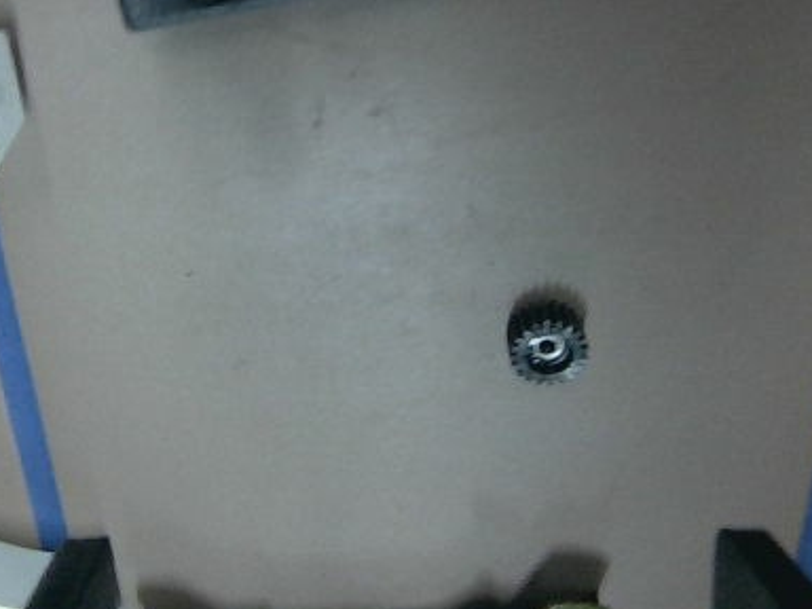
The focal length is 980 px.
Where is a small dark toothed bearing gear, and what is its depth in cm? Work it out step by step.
Pixel: (548, 347)
Endpoints: (508, 341), (586, 341)
Size in pixels = 586 - 508 = 78 px
Actual size ≈ 2.1 cm
Distance from the camera = focal length × actual size / size in pixels = 980 × 2.1 / 78 = 26.4 cm
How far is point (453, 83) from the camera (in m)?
0.24
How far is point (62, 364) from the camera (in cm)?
28.7
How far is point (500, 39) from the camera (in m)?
0.24
